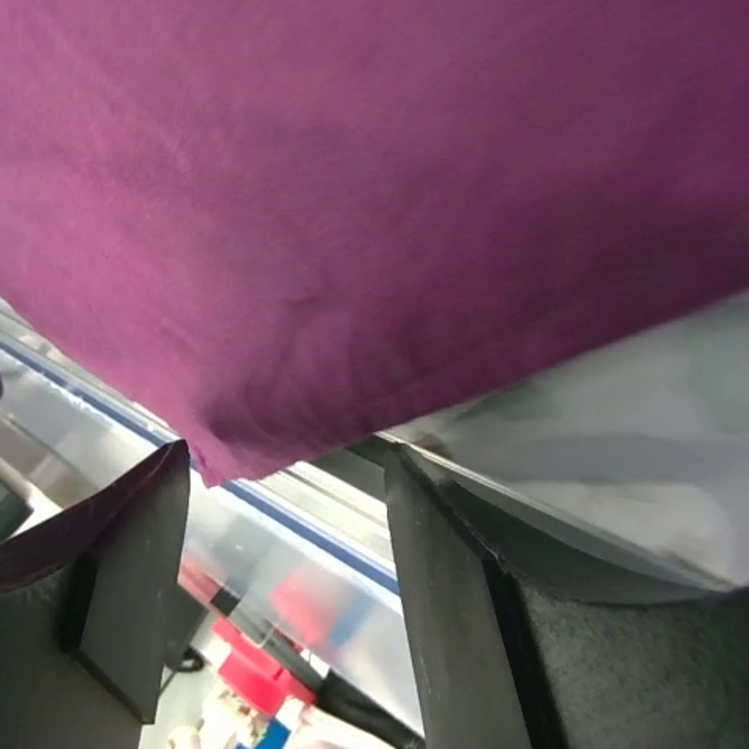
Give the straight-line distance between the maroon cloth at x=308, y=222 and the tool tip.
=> 7.4 cm from the fingertips.
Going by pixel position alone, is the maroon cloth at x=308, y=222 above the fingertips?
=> Yes.
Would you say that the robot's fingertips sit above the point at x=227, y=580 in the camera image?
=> Yes.
